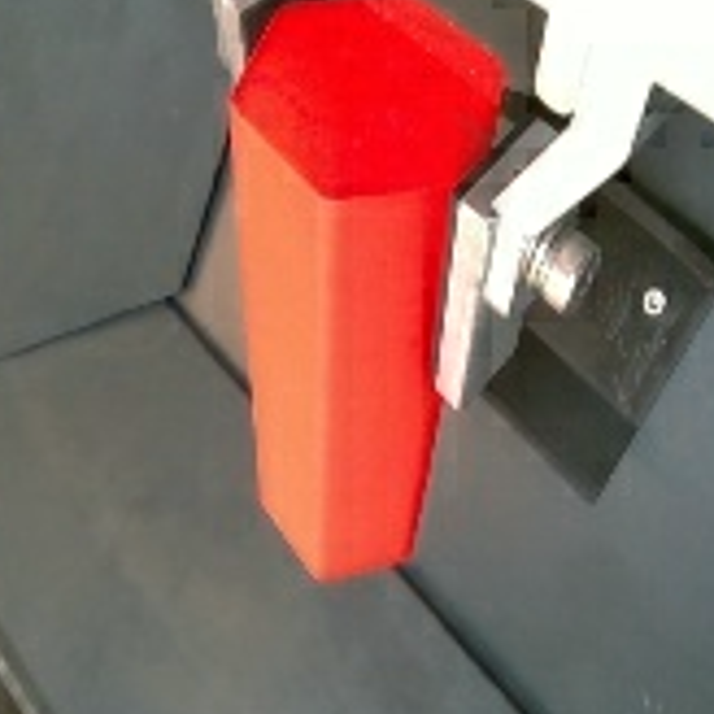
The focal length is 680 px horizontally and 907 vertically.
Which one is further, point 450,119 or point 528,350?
point 528,350

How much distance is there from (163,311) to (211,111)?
0.124 metres

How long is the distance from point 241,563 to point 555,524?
0.652 ft

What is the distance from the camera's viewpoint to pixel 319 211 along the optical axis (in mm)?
107

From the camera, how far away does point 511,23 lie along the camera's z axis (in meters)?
0.366

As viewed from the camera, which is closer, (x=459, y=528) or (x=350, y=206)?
(x=350, y=206)

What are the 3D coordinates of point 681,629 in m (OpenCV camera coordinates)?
(0.173, 0.109, 0.361)

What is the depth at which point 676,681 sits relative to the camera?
36.5 cm

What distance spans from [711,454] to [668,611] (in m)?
0.069

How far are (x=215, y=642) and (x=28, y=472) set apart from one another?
0.168m

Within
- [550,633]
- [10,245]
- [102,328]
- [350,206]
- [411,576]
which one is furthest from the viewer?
[102,328]

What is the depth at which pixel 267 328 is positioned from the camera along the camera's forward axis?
0.137m

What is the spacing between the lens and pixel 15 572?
44.8 centimetres

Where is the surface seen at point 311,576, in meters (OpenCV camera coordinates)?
(-0.030, 0.107, 0.437)

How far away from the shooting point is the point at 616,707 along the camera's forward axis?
15.12 inches

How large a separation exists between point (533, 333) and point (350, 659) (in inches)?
7.35

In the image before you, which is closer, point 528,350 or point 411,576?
point 528,350

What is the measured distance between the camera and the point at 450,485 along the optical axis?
0.419 m

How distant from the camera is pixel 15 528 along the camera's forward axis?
1.505ft

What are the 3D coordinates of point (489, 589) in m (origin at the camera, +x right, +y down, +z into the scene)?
(0.081, 0.107, 0.414)

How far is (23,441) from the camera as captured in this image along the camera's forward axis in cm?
48.1

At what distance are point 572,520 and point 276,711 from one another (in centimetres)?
19.7

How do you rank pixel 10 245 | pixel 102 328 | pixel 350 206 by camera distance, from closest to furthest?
pixel 350 206, pixel 10 245, pixel 102 328
